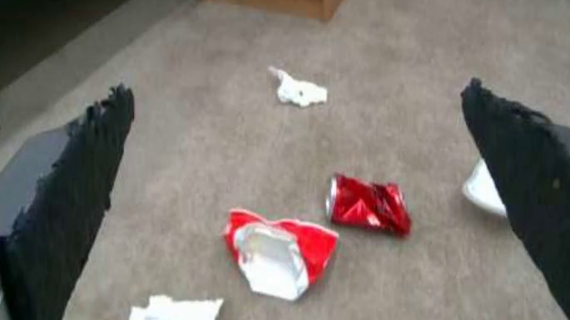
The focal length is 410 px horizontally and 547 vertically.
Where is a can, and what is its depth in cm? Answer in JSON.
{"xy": [369, 205], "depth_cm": 58.1}
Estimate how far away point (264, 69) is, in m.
0.926
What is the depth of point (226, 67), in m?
0.939
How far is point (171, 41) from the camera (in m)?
1.045
